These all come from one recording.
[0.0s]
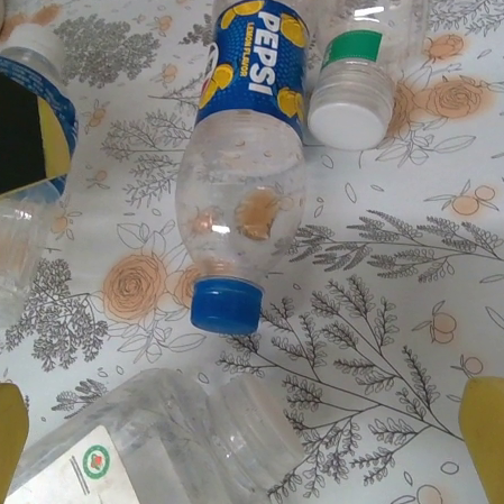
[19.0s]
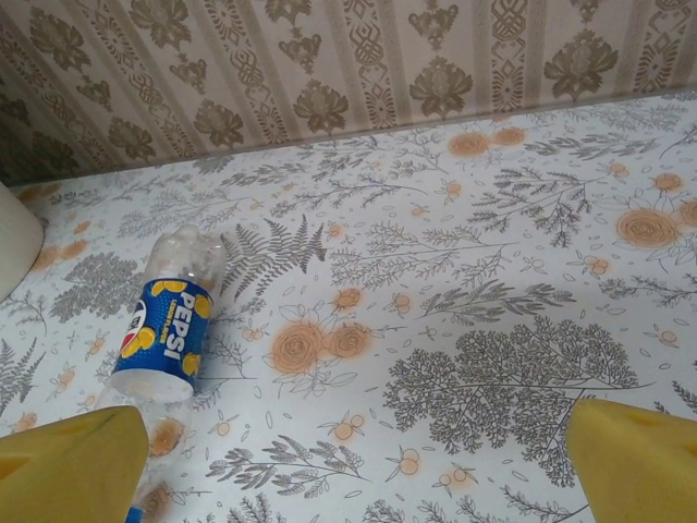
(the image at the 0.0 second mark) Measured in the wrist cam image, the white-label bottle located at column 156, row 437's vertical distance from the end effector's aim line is 71 mm down.
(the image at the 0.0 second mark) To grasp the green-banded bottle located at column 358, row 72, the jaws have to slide right.
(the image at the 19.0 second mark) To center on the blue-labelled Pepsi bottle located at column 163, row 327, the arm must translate left.
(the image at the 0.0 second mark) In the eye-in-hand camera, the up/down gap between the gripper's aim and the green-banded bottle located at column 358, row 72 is 54 mm up.
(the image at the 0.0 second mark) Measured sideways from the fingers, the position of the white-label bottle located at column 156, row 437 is 32 mm to the left.
